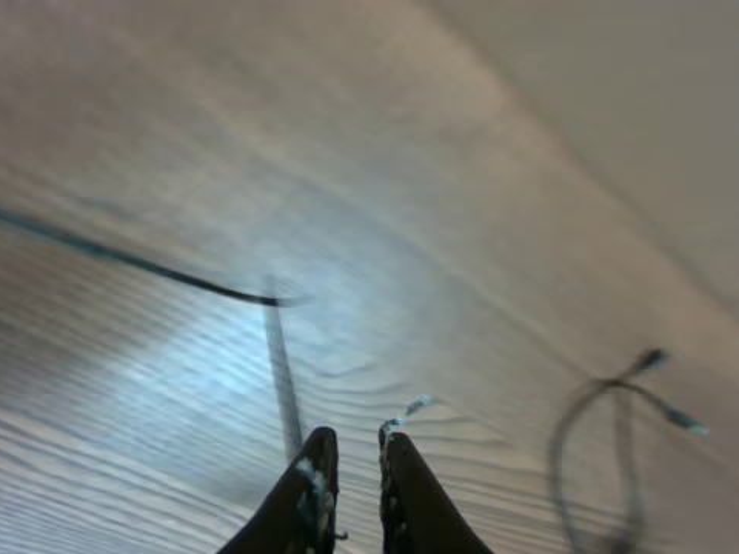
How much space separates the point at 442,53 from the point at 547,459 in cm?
34.7

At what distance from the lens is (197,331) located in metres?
0.305

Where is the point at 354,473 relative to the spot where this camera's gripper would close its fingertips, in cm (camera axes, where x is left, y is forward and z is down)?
(0.9, 25.5, 10.4)

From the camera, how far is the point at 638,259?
1.584ft

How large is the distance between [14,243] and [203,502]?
0.184m

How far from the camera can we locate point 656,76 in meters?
0.343

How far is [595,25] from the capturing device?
0.331m

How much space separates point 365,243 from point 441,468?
0.595ft

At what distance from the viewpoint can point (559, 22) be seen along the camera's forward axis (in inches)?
13.46

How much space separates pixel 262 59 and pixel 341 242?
0.130 metres

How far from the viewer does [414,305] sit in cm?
37.2

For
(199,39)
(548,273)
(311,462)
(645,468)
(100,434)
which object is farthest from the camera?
(645,468)

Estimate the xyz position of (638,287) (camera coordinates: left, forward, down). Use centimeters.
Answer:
(-25.9, 48.2, 1.0)

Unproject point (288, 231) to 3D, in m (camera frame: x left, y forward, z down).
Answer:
(0.053, 0.331, -0.030)

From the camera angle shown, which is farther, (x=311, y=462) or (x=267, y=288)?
(x=267, y=288)

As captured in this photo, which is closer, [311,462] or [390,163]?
[311,462]

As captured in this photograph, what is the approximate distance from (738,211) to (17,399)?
53.8cm

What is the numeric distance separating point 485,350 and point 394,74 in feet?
0.731

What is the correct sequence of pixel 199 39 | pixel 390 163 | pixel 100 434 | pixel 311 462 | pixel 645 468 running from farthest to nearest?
1. pixel 645 468
2. pixel 390 163
3. pixel 199 39
4. pixel 100 434
5. pixel 311 462

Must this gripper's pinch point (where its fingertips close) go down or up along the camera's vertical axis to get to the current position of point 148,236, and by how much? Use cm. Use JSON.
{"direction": "up", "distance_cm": 5.8}

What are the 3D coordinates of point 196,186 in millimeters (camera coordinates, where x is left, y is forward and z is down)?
(106, 305, -55)

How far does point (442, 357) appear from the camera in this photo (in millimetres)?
383

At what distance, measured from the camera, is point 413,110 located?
374 millimetres

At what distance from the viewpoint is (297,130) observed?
0.334 metres

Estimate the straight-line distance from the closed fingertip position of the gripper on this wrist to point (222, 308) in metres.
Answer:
0.235

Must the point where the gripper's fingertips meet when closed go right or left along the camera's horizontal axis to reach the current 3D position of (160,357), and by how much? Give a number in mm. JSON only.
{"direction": "left", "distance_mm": 122}

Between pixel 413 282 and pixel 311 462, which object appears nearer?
pixel 311 462
